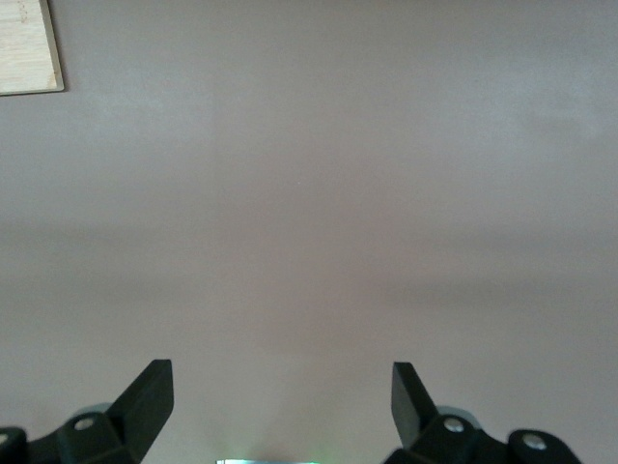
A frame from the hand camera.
the depth at the spot at pixel (88, 347), in cm? Answer in JSON. Answer: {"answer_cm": 64.8}
Depth estimate for the spot at pixel (18, 268), please. Report lengths in cm. Answer in JSON. Answer: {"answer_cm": 61.7}
Now find how far the spot at pixel (24, 175) is from the spot at pixel (18, 268). Report lengths in cm. Answer in JSON. Answer: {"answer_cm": 15.8}
Could you estimate how far the spot at pixel (24, 175) is from the camera, in cm? Answer in JSON. Answer: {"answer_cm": 58.1}
Next: the spot at pixel (570, 359) or the spot at pixel (33, 22), which is closer to the camera? Answer in JSON. Answer: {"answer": "spot at pixel (33, 22)"}
